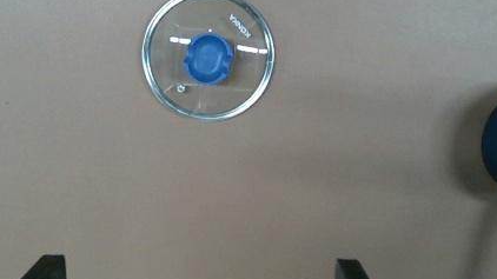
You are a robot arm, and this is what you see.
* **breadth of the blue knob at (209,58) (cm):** 5.5
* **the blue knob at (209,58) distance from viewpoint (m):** 0.544
